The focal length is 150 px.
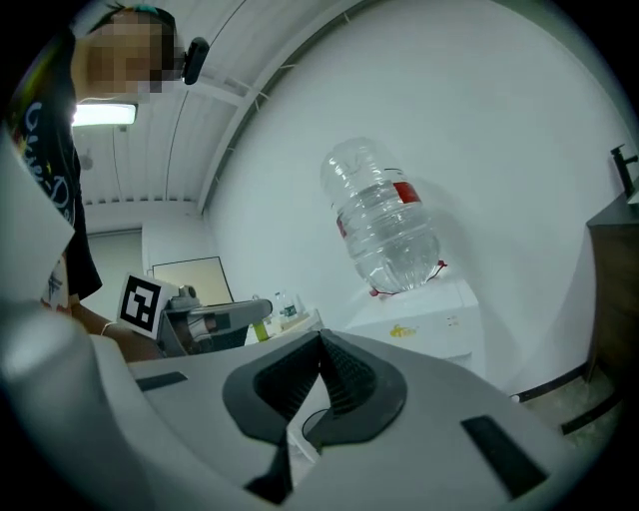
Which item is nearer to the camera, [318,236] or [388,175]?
[388,175]

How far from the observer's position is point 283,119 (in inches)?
35.24

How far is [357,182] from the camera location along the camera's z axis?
33.3 centimetres

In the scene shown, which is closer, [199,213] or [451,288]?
[451,288]

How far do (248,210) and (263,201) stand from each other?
0.254 meters

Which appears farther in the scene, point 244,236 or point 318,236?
point 244,236

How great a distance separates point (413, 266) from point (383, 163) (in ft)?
0.864

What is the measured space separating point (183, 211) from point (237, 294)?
5.608 feet

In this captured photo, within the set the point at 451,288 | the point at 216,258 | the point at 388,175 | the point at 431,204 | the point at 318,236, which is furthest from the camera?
the point at 216,258

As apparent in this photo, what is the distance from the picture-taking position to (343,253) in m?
0.725

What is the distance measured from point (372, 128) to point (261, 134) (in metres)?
1.030

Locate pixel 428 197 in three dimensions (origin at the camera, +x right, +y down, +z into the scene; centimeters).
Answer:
(40.0, -21.0, 46.7)

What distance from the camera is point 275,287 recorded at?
110.5 centimetres

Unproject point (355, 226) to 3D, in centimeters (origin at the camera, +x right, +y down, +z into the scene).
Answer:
(8.5, -6.7, 35.1)

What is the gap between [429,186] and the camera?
0.459m

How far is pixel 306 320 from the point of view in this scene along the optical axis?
77.9 cm

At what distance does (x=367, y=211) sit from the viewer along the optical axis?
32.5 cm

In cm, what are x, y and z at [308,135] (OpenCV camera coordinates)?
(-7.5, -72.6, 78.0)

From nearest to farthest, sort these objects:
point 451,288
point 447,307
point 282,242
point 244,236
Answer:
point 447,307 < point 451,288 < point 282,242 < point 244,236

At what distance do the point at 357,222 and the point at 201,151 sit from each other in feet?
7.095

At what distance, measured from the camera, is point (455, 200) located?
0.409 meters

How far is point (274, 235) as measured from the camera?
41.42 inches

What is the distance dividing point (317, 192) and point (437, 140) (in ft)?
2.006
